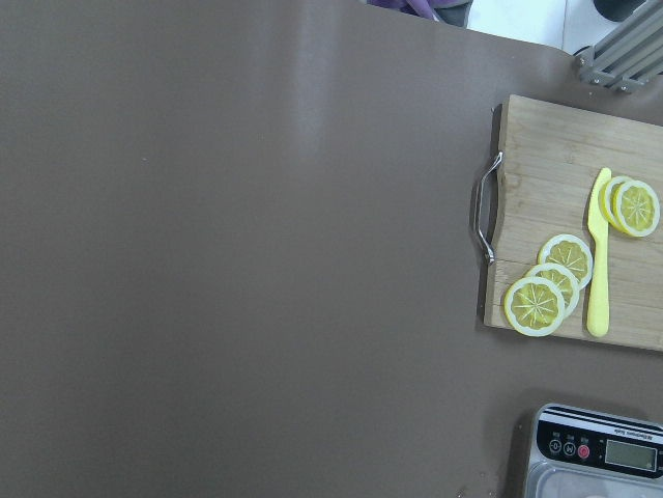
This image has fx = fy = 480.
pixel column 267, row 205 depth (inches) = 18.1
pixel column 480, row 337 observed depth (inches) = 18.6
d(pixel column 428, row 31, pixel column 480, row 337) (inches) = 12.6
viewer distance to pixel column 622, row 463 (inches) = 17.8
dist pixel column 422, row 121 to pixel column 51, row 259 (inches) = 14.7
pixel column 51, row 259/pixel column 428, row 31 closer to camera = pixel column 51, row 259
